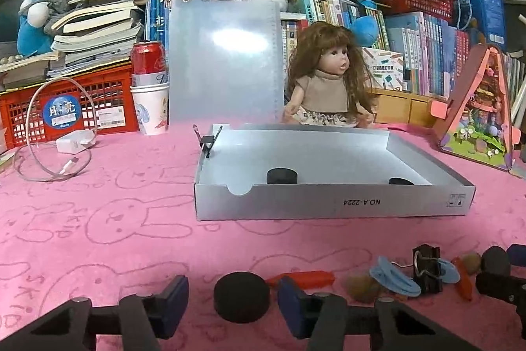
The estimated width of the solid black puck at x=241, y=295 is 3.3 cm.
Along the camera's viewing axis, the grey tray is 36.6 cm out.
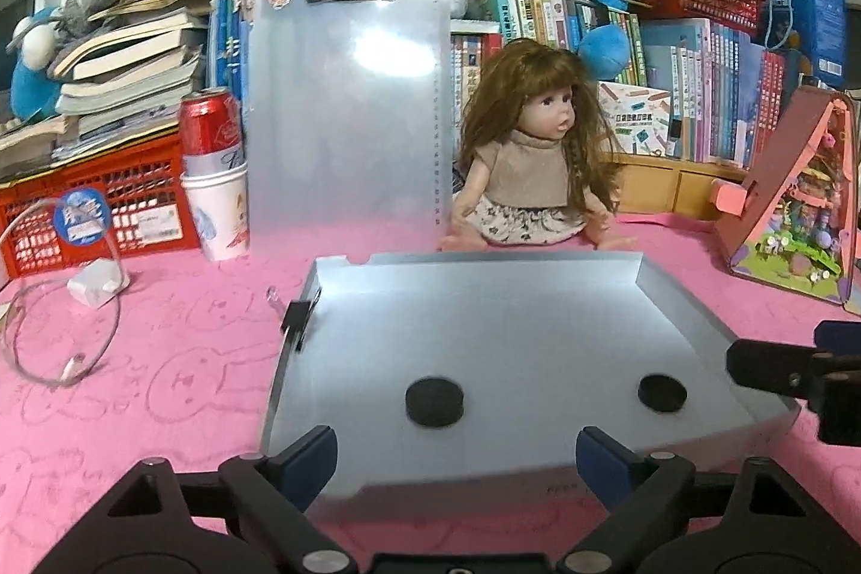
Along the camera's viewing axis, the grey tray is 32.1 cm out.
